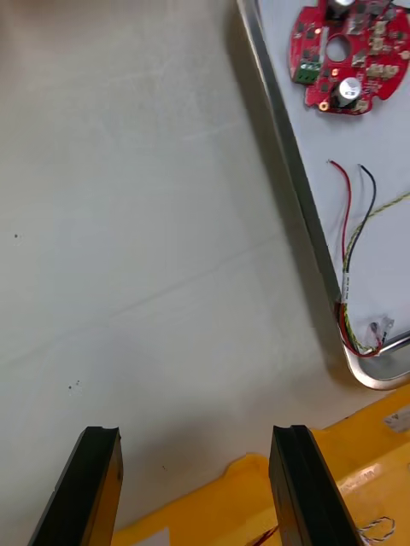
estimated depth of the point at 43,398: 263 mm
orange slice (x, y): not found
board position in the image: 348,52
